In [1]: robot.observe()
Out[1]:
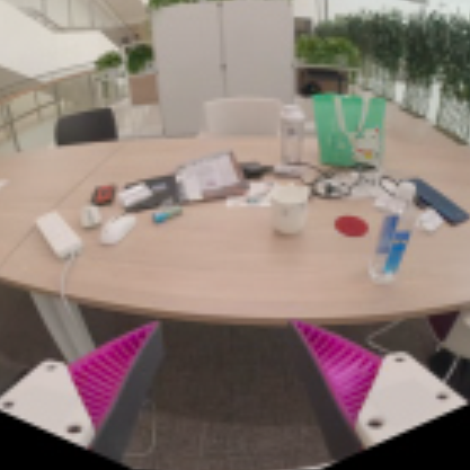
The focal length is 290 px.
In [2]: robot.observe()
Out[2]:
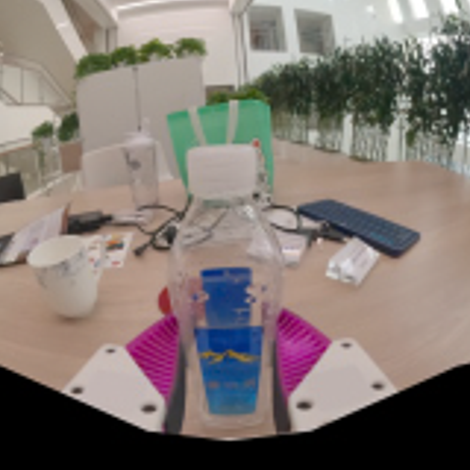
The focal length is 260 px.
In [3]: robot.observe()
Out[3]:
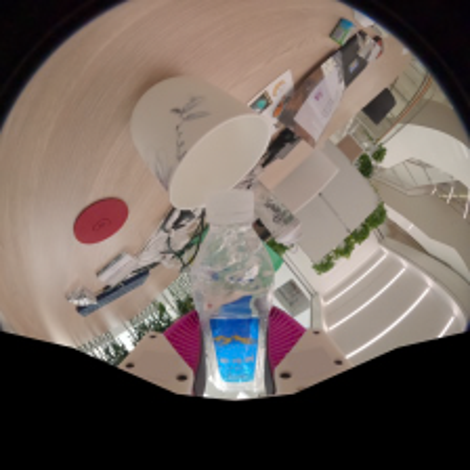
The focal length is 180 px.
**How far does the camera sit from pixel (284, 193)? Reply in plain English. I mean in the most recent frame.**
Pixel (284, 193) sits about 34.3 in away.

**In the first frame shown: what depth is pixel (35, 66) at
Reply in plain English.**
Looks like 119.6 in.

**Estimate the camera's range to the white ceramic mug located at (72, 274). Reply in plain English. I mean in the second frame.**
The white ceramic mug located at (72, 274) sits about 10.1 in away.

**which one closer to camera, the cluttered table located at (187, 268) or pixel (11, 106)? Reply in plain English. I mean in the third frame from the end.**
The cluttered table located at (187, 268) is nearer.

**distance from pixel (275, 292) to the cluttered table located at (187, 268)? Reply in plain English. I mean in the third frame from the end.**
Roughly 7.6 in in a straight line.

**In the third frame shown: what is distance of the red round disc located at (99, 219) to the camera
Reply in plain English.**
Estimated at 7.5 in.

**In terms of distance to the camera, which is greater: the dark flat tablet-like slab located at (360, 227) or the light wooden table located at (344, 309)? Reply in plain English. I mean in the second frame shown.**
Probably the dark flat tablet-like slab.

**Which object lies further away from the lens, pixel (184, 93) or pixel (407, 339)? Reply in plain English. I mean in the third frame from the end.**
That would be pixel (184, 93).

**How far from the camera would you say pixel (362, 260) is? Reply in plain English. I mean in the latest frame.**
246.0 in from the camera.

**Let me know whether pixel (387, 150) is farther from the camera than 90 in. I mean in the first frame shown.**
no

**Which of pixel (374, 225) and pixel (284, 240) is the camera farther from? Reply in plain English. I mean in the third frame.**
Farther: pixel (374, 225)

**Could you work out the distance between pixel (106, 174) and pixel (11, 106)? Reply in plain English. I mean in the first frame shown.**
That's roughly 147.7 in.

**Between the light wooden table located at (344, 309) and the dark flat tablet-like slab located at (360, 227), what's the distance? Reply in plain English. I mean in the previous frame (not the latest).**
Somewhere around 9.1 in.

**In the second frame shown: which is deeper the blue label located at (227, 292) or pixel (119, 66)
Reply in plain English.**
I think pixel (119, 66).

